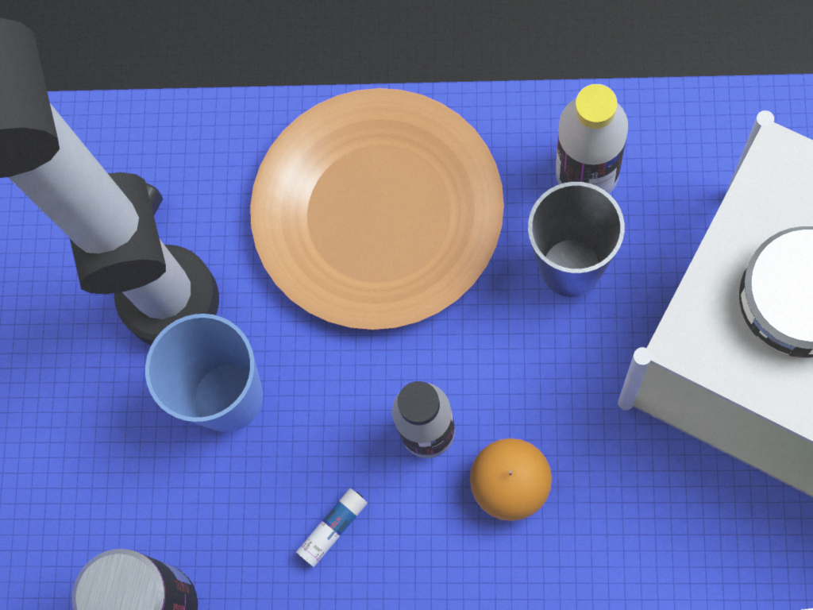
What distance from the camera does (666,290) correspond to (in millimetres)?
1178

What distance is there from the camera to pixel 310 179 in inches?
47.99

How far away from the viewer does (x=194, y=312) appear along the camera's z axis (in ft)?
3.823

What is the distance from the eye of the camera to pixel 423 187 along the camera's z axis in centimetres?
121.2

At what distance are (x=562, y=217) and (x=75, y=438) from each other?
1.413 ft

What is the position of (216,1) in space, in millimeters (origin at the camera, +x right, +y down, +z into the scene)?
(-264, -421, 2024)

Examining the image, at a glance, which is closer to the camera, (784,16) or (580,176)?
(580,176)

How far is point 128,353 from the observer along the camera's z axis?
3.927 ft

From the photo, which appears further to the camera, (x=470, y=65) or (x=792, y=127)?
(x=470, y=65)

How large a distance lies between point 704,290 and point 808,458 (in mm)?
204

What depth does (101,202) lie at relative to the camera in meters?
0.932

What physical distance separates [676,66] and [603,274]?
2.763ft

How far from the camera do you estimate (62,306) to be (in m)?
1.212

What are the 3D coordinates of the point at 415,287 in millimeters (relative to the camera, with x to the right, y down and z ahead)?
(7, -14, 1184)

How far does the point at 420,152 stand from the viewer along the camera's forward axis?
1.219 meters

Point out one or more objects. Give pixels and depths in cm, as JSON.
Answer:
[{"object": "bottle", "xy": [591, 139], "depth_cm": 109.2}, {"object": "cup", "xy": [575, 236], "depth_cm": 118.3}]

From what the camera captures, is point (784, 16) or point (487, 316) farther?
point (784, 16)

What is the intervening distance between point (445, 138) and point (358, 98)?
0.080m
